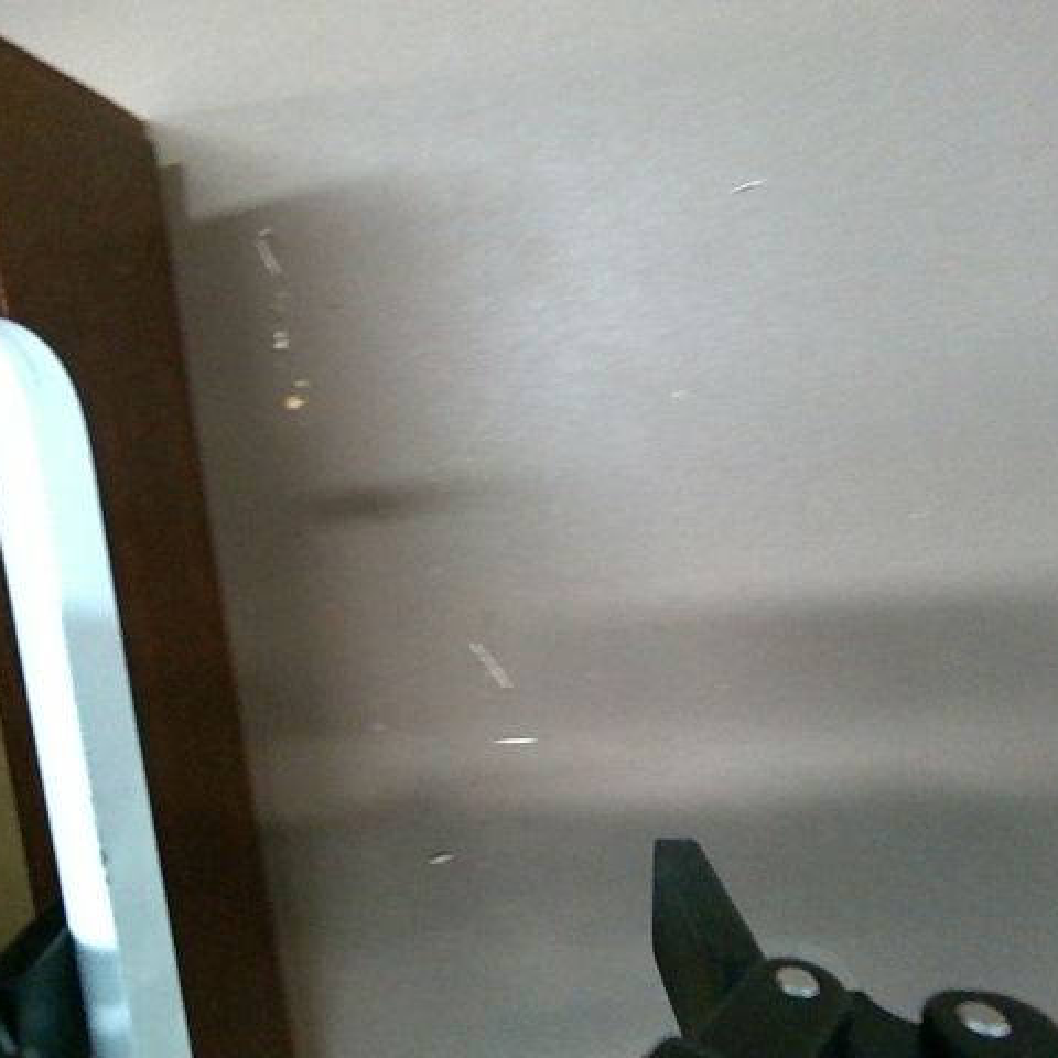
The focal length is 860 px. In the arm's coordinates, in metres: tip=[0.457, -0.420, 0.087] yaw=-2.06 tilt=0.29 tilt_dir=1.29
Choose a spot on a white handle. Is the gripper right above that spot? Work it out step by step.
White handle: at (20, 391)
Spot straight below the gripper: (512, 700)
Error right in the image ≈ -0.037 m
Error up in the image ≈ 0.090 m
Image right, in the arm's axes = (cos(yaw), sin(yaw)) = (cos(-2.06), sin(-2.06)) = (-0.470, -0.883)
Image up, in the arm's axes = (-sin(yaw), cos(yaw)) = (0.883, -0.470)
Move = error right × image right + error up × image up = -0.037 × (-0.470, -0.883) + 0.090 × (0.883, -0.470) = (0.097, -0.010) m
Target = tip + move = (0.457, -0.420) + (0.097, -0.010) = (0.554, -0.430) m
Length of the move = √(0.097² + (-0.010)²) = 0.098 m
Lined up (within 0.02 m)? 0.098 ≥ 0.02, so no
